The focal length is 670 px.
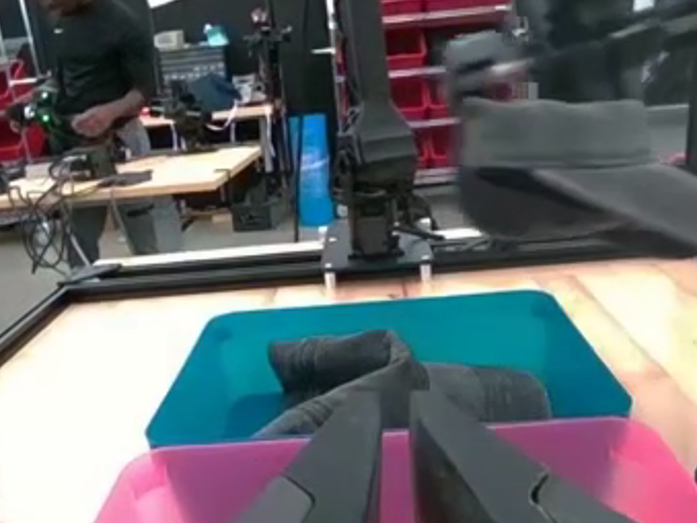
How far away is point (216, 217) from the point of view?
3.93 meters

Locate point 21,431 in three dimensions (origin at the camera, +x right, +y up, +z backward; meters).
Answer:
(-0.263, -0.137, -0.520)

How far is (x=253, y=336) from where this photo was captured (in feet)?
1.75

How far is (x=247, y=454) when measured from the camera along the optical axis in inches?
13.29

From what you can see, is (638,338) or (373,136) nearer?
(638,338)

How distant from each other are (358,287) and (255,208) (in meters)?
2.96

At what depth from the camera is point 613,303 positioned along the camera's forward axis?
0.67 m

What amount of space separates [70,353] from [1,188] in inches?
73.49

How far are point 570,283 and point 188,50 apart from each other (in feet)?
14.71

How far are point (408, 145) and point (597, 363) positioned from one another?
0.38m

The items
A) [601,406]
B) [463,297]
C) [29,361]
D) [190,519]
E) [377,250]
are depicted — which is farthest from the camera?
[377,250]

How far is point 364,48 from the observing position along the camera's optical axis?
0.72 metres

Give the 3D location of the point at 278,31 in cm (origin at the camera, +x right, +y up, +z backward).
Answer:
(-49.2, 159.1, -476.5)

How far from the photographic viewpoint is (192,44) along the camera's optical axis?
4.78 metres

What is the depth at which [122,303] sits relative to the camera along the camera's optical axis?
2.625ft

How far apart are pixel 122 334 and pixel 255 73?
4.34m

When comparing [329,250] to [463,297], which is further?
[329,250]

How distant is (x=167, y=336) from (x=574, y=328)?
41.4cm

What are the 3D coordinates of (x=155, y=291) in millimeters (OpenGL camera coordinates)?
(-239, -38, -817)

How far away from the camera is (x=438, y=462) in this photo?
84mm

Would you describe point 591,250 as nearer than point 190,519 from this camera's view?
No

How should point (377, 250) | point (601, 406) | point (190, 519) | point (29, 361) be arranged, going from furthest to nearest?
point (377, 250) → point (29, 361) → point (601, 406) → point (190, 519)

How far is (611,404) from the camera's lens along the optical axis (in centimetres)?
39.1
